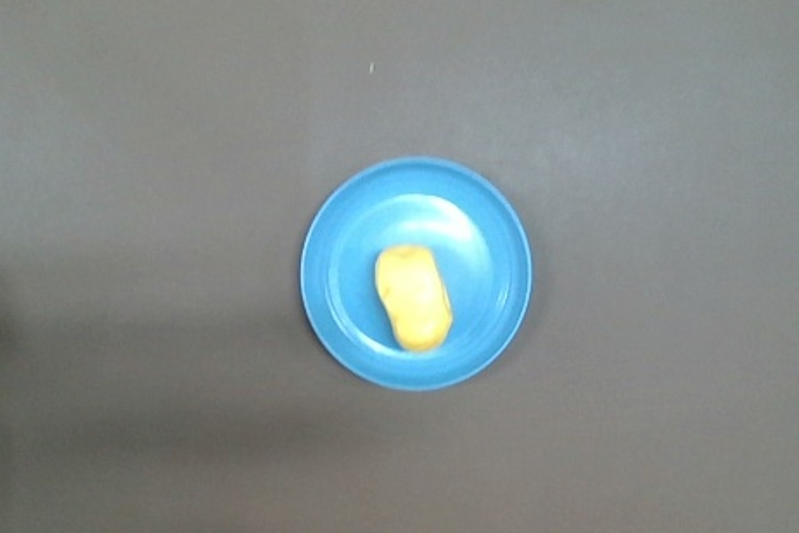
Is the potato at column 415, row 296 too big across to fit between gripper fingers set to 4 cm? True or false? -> True.
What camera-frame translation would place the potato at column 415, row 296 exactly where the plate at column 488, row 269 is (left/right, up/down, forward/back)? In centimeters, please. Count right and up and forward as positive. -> [6.4, 2.7, 3.8]
